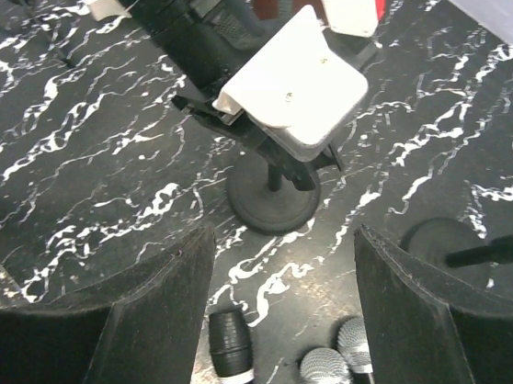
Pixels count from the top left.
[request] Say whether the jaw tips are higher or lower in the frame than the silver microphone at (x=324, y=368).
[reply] higher
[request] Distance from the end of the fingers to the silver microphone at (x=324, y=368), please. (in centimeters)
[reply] roughly 26.5 cm
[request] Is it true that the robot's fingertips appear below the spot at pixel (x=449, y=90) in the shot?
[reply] yes
